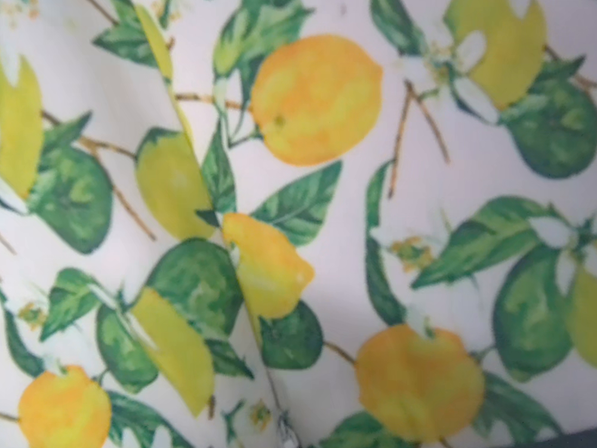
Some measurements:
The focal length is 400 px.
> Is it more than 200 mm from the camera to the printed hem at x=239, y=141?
no
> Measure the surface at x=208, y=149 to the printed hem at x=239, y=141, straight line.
8 mm
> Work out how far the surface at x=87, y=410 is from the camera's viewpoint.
96 mm
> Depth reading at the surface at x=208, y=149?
94 mm
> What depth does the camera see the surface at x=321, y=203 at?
93 mm
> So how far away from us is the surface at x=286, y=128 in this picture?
92 mm
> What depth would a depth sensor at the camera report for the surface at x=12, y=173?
91 mm
